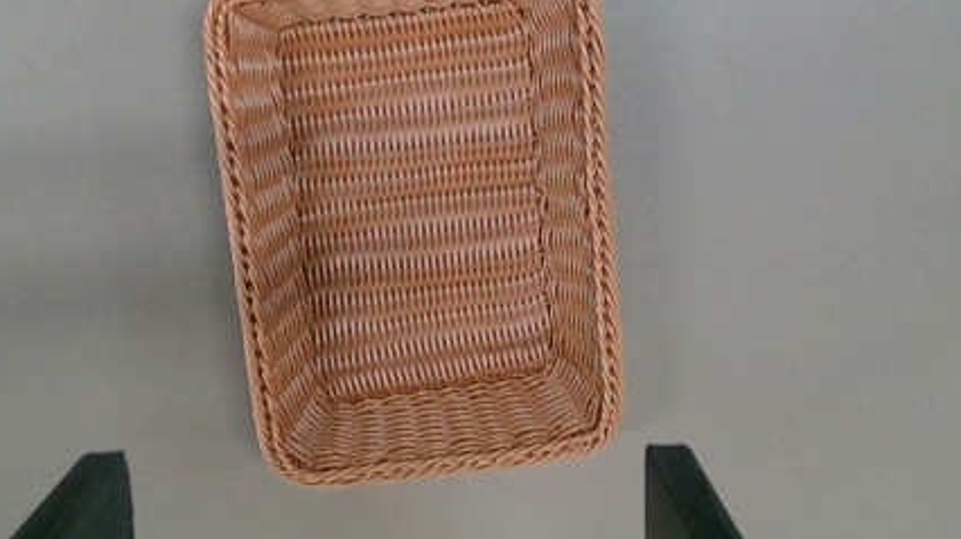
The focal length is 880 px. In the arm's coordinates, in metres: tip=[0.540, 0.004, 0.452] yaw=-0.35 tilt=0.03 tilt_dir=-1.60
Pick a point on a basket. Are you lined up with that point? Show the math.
Basket: at (409, 102)
Where the gripper would land: (419, 137)
Offset right in the picture ≈ -0.006 m
Offset up in the picture ≈ 0.025 m
Picture right, in the arm's axes = (cos(yaw), sin(yaw)) = (cos(-0.35), sin(-0.35)) = (0.939, -0.343)
Picture up, in the arm's axes = (-sin(yaw), cos(yaw)) = (0.343, 0.939)
Move = offset right × picture right + offset up × picture up = -0.006 × (0.939, -0.343) + 0.025 × (0.343, 0.939) = (0.003, 0.026) m
Goal = tip + move = (0.540, 0.004) + (0.003, 0.026) = (0.543, 0.030) m
Distance to move = √(0.003² + 0.026²) = 0.026 m
Lined up (within 0.02 m)? 0.026 ≥ 0.02, so no
